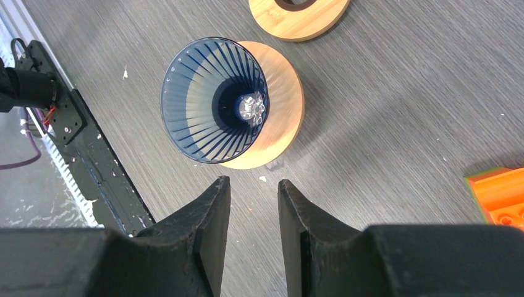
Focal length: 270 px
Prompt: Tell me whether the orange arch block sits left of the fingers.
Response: No.

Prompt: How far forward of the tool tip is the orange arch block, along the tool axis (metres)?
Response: 0.050 m.

